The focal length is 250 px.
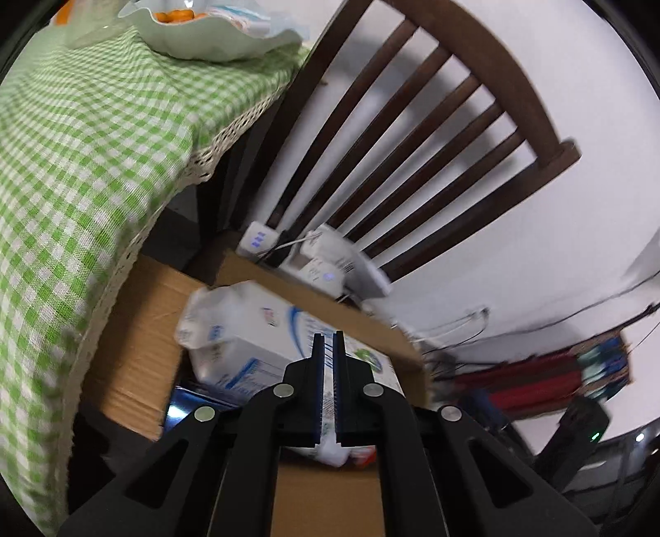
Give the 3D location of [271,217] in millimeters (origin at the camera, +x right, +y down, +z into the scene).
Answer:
(-104, -113, 465)

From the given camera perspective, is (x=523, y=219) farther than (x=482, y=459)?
Yes

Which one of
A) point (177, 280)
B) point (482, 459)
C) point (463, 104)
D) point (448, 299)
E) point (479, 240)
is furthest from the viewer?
point (448, 299)

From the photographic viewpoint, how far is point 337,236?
0.464 metres

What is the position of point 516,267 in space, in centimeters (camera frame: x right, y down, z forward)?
(57.3, -3.0, 61.0)

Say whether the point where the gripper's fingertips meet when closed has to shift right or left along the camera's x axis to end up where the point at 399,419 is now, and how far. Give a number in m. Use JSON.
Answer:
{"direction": "right", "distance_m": 0.022}

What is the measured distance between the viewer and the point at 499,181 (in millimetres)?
348

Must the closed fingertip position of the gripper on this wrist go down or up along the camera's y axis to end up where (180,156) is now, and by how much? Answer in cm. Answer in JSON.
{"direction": "up", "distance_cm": 10.7}

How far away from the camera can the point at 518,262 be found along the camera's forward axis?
589 mm

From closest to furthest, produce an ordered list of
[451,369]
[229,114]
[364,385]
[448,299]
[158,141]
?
[364,385] < [158,141] < [229,114] < [448,299] < [451,369]

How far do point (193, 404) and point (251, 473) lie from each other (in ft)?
0.445

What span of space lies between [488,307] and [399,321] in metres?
0.379

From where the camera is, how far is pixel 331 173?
1.209 ft

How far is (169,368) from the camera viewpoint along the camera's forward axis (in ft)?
0.543

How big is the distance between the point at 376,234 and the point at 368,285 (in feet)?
0.365

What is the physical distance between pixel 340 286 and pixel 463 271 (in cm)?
42.7

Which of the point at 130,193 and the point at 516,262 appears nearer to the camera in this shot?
the point at 130,193

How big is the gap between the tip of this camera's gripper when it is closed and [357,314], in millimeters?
207

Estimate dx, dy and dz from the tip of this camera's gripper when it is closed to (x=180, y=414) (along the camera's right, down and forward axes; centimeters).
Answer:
(-10.5, 6.3, 1.1)

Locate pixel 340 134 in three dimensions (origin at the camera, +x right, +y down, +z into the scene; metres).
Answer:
(0.020, -0.206, 0.326)

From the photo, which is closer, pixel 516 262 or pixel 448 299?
pixel 516 262

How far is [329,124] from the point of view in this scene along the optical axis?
0.304 m

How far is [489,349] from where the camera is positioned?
98.2 centimetres

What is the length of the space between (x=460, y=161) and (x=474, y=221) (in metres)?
0.103

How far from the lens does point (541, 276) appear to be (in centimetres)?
59.7

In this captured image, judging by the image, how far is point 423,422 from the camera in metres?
0.067

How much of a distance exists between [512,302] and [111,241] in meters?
1.019
